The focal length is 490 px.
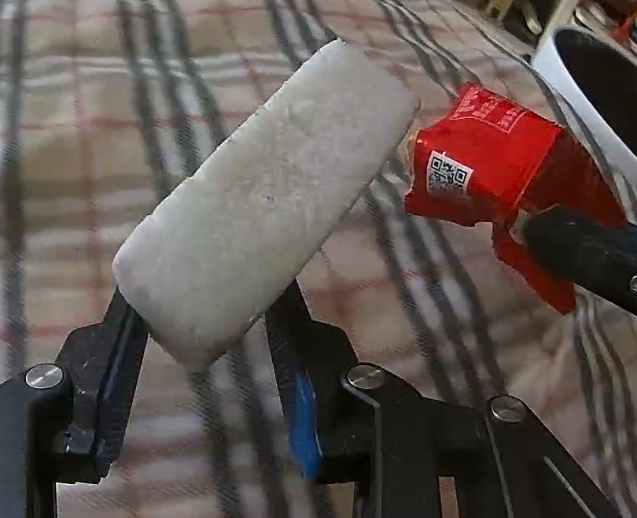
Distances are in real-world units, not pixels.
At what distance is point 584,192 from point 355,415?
0.346 feet

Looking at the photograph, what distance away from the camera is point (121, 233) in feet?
0.486

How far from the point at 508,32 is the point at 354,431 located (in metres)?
1.492

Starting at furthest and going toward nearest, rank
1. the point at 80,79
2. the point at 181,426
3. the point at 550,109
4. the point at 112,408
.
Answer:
the point at 550,109 → the point at 80,79 → the point at 181,426 → the point at 112,408

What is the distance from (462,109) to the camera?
153 millimetres

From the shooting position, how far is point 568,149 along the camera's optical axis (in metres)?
0.132

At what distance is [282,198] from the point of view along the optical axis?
0.092m

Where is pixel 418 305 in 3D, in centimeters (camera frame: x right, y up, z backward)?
(3.7, -1.7, -17.4)

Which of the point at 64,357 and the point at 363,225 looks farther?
the point at 363,225

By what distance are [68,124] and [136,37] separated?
2.62 inches

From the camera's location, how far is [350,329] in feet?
0.531

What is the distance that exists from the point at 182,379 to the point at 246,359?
20mm

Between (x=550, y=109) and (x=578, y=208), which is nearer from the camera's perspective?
(x=578, y=208)

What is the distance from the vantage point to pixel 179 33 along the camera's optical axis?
204mm

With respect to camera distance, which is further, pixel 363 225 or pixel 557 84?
pixel 557 84

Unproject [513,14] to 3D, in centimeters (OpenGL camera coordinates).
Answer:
(66.5, 71.8, -132.1)

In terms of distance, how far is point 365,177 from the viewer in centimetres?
10.0

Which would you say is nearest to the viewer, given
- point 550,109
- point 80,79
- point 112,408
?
point 112,408

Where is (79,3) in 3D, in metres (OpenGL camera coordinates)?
(-0.116, 0.125, -0.195)

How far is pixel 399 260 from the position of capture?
0.182 meters

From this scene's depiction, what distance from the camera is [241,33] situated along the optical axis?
8.56 inches

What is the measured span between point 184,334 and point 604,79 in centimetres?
45.5
